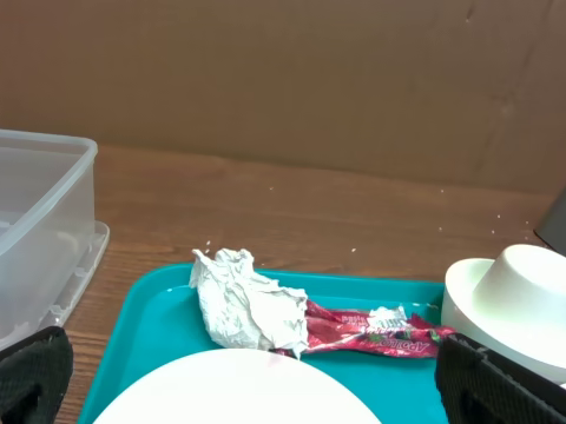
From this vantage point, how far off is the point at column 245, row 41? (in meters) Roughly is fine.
0.53
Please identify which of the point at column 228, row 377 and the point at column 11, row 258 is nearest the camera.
point at column 11, row 258
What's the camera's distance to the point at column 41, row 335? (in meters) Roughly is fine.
0.08
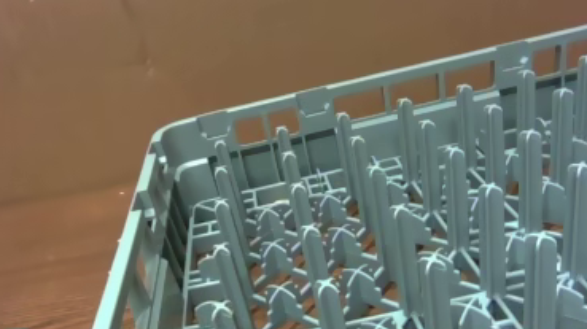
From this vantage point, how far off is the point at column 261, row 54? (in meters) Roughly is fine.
0.58
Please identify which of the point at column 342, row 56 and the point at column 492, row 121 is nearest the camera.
point at column 492, row 121
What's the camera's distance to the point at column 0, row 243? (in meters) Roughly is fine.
0.55
